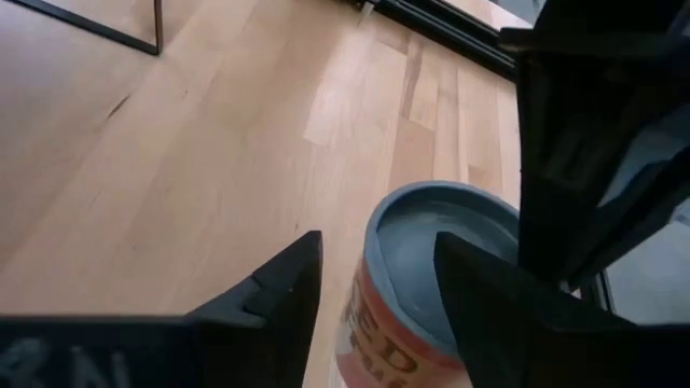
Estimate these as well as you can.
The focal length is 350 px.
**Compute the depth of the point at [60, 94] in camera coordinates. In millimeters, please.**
Approximately 263 mm.

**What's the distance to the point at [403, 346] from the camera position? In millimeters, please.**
Approximately 96 mm.

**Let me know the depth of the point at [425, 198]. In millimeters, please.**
Approximately 124 mm.

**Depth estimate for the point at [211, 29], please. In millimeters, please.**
Approximately 346 mm.

